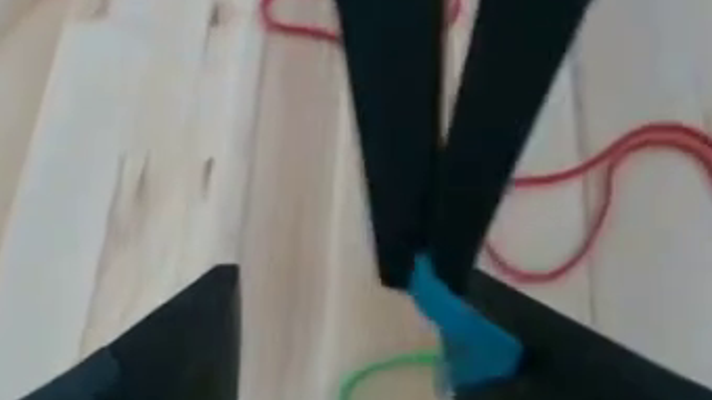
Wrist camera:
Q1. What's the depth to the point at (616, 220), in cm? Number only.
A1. 24.4

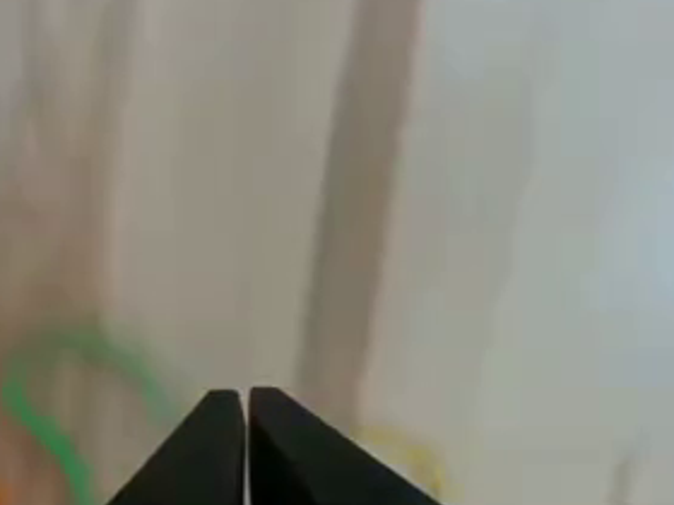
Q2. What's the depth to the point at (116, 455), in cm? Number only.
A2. 15.9

